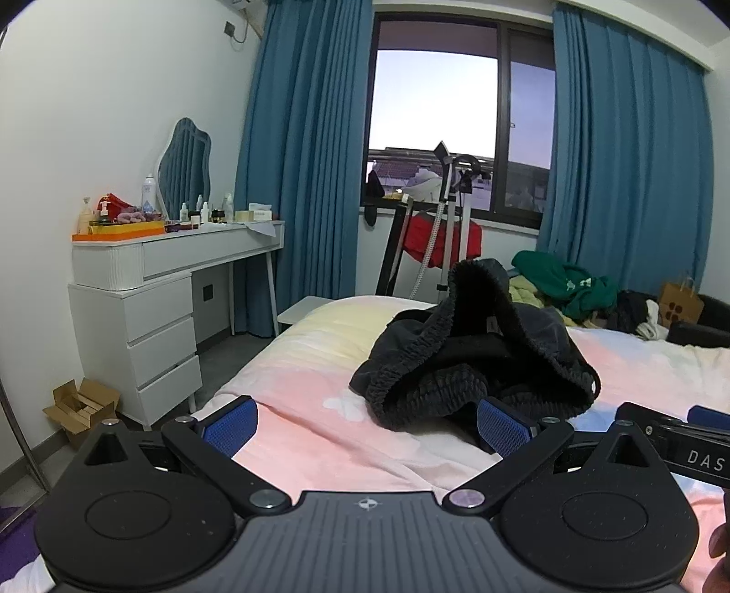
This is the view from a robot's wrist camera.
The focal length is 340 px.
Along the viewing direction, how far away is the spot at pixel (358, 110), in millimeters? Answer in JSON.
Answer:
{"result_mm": 1800}
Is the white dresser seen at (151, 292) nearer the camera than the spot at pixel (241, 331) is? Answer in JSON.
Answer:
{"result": true}
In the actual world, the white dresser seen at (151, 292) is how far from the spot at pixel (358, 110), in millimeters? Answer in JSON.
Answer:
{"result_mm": 1570}
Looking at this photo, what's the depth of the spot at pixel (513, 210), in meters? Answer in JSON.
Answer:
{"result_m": 1.946}
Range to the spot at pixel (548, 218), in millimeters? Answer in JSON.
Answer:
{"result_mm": 1726}
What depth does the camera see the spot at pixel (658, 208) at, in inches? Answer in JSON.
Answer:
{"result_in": 60.6}
